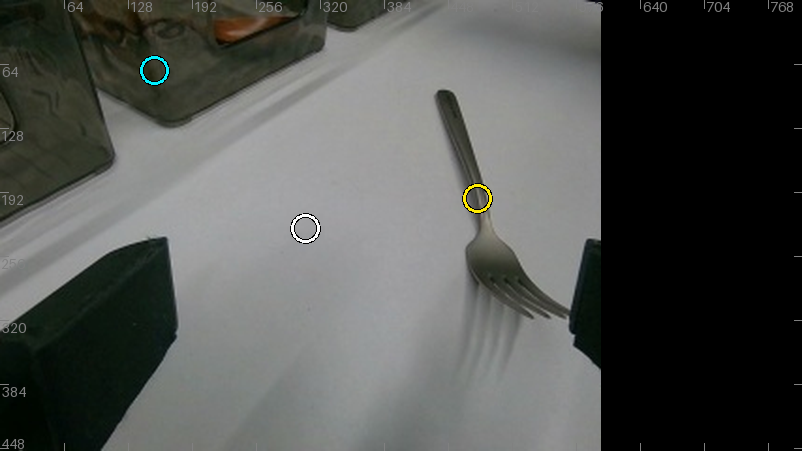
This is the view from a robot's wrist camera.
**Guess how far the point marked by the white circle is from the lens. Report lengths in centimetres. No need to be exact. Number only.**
18

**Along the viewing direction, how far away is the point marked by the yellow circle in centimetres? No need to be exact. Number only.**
20

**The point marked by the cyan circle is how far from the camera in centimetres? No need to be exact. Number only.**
20

